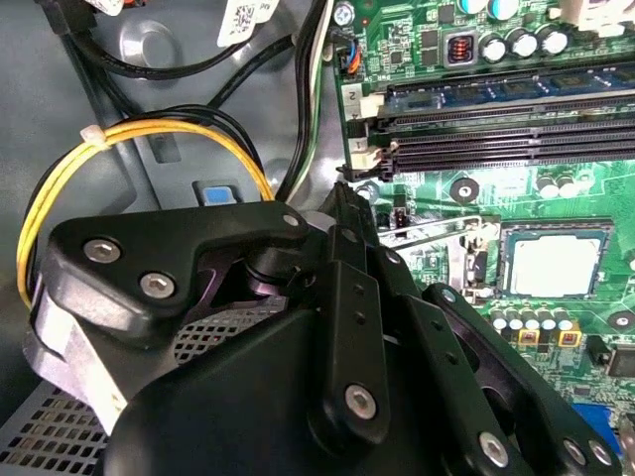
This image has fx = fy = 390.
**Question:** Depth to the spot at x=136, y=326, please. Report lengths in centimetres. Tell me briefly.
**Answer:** Looks like 6.8 cm.

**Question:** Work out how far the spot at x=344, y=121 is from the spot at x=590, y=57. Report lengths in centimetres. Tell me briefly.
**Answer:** 8.9 cm or so.

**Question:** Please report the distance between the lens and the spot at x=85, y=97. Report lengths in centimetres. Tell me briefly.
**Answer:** Somewhere near 16.9 cm.

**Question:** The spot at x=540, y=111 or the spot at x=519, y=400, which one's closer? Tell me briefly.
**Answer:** Should be the spot at x=519, y=400.

